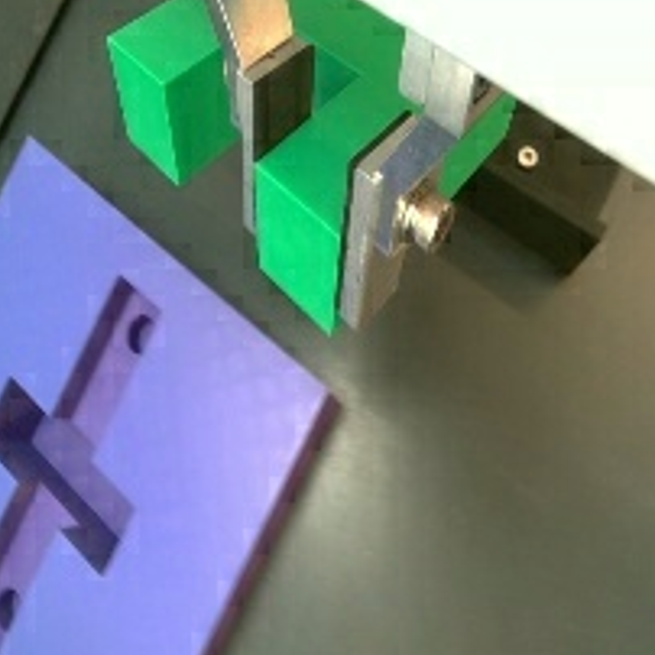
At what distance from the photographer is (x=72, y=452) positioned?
1.056 ft

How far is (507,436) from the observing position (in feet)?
0.983

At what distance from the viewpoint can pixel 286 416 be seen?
0.863ft

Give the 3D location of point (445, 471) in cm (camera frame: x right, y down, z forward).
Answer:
(6.9, 6.3, 30.1)

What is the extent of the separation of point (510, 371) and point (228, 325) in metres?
0.165

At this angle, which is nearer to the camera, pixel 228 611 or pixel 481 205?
pixel 228 611

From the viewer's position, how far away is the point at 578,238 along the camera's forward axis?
273 millimetres

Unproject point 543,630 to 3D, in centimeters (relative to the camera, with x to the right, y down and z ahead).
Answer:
(11.7, 12.4, 28.1)

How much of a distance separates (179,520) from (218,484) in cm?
2.6

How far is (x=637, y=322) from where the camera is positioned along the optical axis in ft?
0.986

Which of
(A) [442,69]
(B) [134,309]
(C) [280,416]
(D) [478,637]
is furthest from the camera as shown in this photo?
(B) [134,309]

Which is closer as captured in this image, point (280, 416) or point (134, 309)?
point (280, 416)

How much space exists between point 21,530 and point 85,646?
77 millimetres

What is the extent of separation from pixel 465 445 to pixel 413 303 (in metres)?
0.071

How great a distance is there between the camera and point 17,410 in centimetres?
30.6

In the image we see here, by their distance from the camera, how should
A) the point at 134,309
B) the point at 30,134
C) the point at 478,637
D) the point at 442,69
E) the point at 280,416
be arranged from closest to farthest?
the point at 442,69
the point at 280,416
the point at 478,637
the point at 134,309
the point at 30,134

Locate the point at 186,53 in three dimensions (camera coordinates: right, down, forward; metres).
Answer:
(-0.048, -0.069, 0.169)

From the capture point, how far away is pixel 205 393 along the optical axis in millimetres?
271

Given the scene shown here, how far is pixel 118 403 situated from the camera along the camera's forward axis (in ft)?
0.909

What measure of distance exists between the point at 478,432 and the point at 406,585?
0.256 ft

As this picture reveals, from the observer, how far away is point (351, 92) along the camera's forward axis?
163mm

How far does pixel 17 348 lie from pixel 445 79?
286 mm

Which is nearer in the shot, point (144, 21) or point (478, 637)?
point (144, 21)
